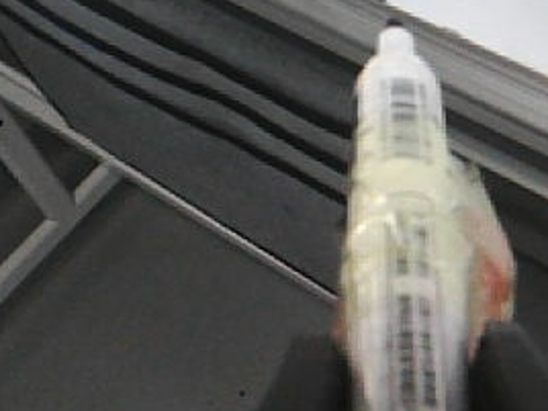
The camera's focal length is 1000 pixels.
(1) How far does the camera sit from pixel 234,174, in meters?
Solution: Depth: 0.670 meters.
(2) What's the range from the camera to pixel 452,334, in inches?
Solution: 4.3 inches or so.
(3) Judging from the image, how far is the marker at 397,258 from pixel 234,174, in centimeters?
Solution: About 55.5 centimeters apart.
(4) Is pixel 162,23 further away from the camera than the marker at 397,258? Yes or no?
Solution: yes
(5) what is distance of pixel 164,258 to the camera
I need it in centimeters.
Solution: Estimated at 131.2 centimeters.
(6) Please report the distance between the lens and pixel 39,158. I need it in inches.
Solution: 47.5 inches from the camera.
